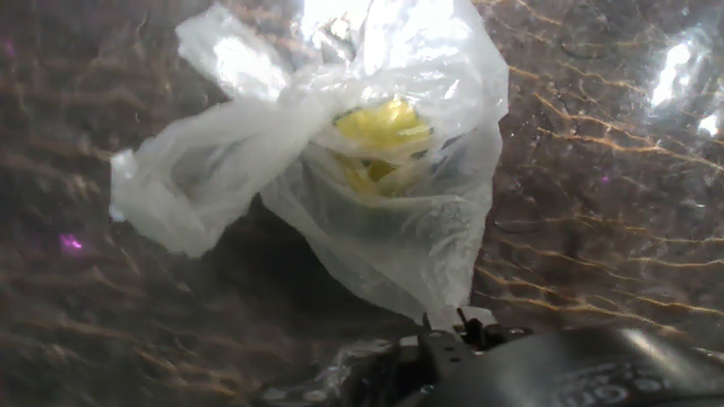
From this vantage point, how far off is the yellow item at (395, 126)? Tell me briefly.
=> Looks like 30.0 centimeters.
